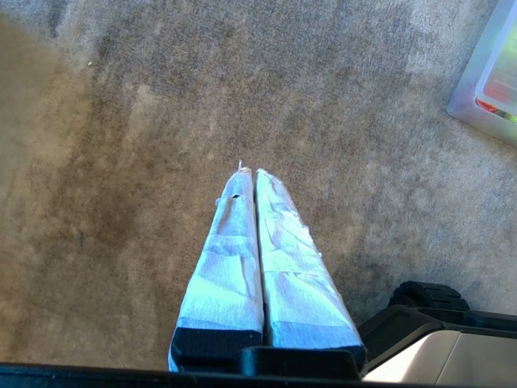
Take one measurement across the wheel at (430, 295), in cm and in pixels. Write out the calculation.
Real size: about 10.2 cm
Edges: (394, 292), (462, 298)
Size in the image = sqrt((462 - 394)^2 + (298 - 292)^2) = 68 px
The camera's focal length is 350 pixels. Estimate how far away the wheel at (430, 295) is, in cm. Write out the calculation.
Depth = focal length * real size / size in the image = 350 * 10.2 / 68 = 52.5 cm
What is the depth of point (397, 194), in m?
0.58
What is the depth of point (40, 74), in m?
0.56
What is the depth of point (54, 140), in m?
0.56
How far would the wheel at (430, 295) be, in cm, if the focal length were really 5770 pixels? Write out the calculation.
Depth = focal length * real size / size in the image = 5770 * 10.2 / 68 = 865.5 cm
